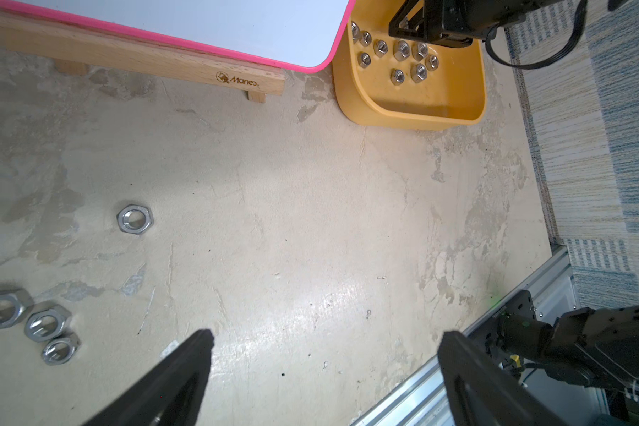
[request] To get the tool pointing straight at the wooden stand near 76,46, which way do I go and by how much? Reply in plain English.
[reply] Go 17.6 cm left and 10.7 cm up.
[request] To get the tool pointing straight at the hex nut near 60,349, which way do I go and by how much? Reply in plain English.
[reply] Go 21.3 cm left and 9.2 cm down.
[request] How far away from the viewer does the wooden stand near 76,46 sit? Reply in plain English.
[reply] 16.5 cm or so.
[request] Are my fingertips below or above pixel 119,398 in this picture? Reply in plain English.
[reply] The fingertips appear above pixel 119,398 in the picture.
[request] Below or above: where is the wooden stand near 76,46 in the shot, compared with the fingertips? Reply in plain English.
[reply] The wooden stand near 76,46 appears above the fingertips in the shot.
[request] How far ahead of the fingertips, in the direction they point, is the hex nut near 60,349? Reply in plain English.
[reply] 5.7 cm in the pointing direction.
